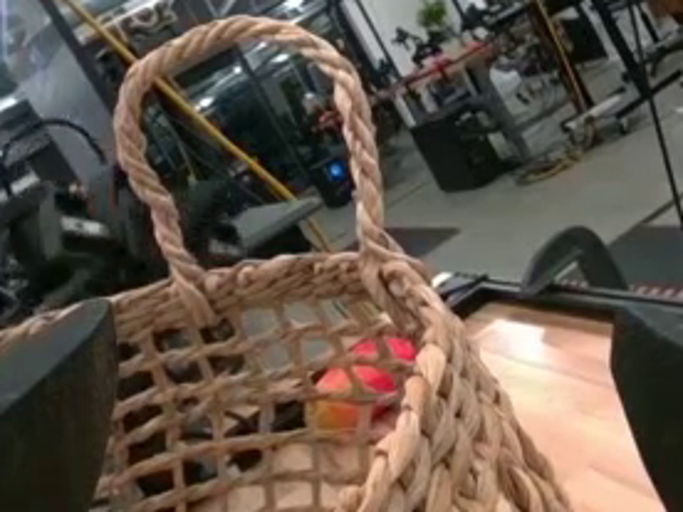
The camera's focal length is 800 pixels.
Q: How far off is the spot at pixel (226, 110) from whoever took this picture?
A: ~558.4 cm
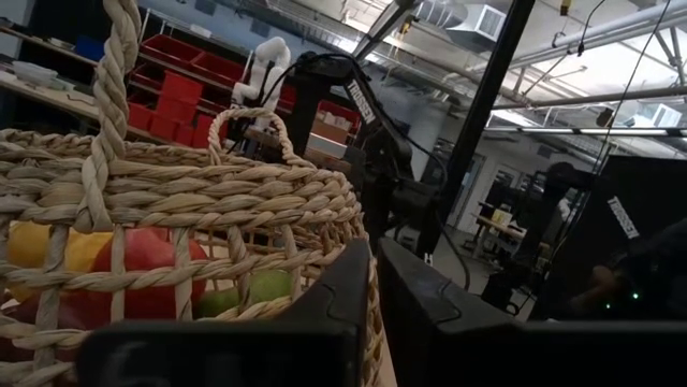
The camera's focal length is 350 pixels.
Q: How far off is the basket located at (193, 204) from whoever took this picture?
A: ~16.0 cm
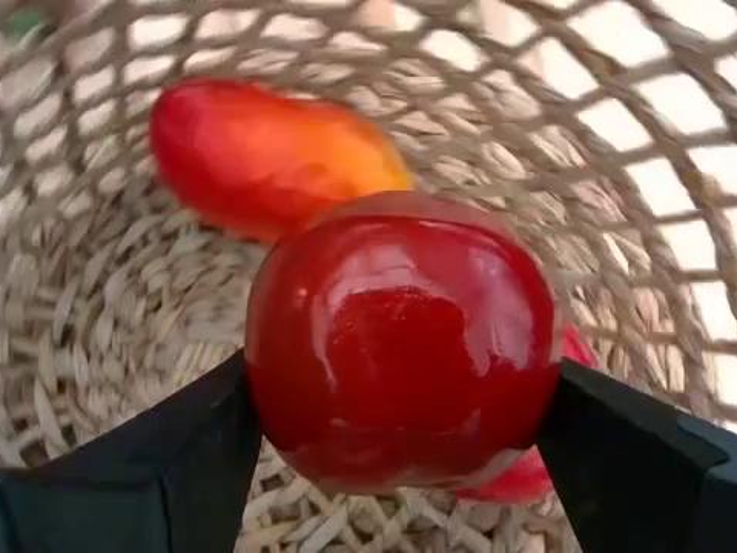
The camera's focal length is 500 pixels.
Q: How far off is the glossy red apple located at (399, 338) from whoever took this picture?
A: ~8.0 cm
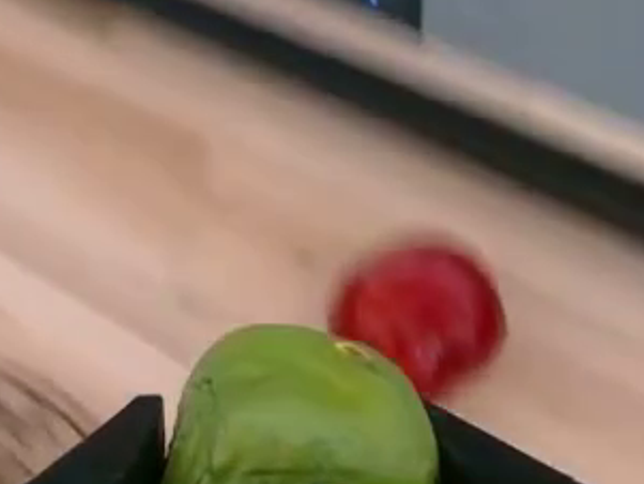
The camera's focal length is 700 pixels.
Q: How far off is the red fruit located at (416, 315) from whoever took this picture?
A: ~24.9 cm
